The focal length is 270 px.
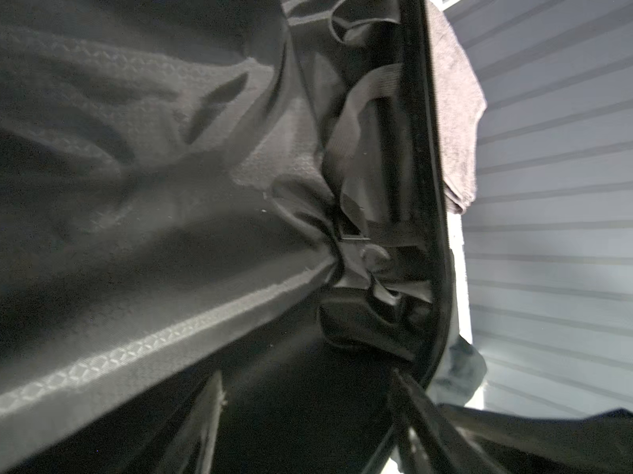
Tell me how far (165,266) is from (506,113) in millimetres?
629

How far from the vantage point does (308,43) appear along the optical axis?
20.6 cm

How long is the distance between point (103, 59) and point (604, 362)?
0.764 metres

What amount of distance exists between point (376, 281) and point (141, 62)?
0.223 m

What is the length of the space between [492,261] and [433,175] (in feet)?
1.521

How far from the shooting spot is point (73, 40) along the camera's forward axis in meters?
0.113

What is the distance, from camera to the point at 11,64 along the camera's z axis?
101mm

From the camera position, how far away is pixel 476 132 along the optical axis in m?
0.563

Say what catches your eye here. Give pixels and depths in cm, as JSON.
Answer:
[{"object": "black strap", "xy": [347, 132], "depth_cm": 20.7}]

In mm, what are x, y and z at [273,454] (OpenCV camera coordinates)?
(-24, 115, 149)

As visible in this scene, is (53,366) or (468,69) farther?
(468,69)

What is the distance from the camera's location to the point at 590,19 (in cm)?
43.4

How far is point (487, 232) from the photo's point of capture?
580 mm

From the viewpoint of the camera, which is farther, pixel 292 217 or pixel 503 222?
pixel 503 222

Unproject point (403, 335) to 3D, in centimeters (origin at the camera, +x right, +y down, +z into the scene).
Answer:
(7.5, 8.1, 23.5)

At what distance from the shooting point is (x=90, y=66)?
0.118 metres

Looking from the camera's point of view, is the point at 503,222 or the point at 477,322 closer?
the point at 503,222

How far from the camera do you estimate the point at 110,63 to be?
0.405ft
